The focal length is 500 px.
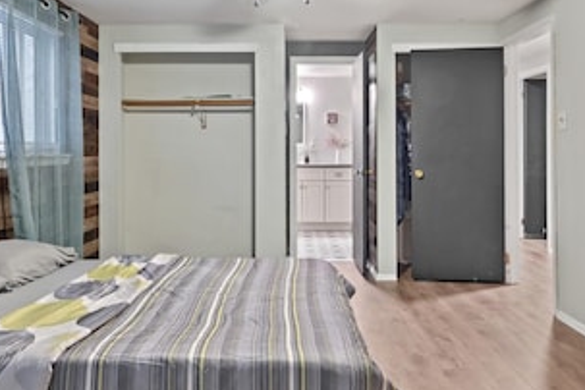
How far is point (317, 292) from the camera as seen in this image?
2.31m

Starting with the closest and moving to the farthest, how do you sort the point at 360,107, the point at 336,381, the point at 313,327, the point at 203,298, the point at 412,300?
the point at 336,381
the point at 313,327
the point at 203,298
the point at 412,300
the point at 360,107

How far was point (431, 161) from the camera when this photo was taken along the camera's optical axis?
461 centimetres

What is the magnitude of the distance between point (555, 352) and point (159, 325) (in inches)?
95.1

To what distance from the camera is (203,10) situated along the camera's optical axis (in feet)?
12.6

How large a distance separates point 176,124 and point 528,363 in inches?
134

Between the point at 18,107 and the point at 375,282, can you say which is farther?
the point at 375,282

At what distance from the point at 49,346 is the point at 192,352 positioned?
1.52 feet

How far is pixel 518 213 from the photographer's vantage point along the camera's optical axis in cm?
453

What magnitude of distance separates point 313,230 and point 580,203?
453cm

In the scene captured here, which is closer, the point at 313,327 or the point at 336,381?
the point at 336,381

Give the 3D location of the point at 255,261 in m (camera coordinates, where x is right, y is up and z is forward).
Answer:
(-0.22, -0.38, 2.94)

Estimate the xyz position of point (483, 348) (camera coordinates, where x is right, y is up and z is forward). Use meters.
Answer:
(1.16, -0.93, 3.11)

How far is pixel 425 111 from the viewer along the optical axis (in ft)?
15.0

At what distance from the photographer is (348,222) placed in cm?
751

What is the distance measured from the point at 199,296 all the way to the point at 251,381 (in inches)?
30.0

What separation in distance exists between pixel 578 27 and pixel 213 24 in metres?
2.80

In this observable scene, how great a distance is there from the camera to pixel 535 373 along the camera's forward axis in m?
2.77

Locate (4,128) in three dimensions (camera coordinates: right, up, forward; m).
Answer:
(-1.66, 0.39, 2.80)

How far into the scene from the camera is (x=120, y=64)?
4.39 meters

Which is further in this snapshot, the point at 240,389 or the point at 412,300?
the point at 412,300

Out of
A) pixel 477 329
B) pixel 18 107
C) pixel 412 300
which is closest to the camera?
pixel 18 107

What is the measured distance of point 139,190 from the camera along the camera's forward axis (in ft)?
15.3
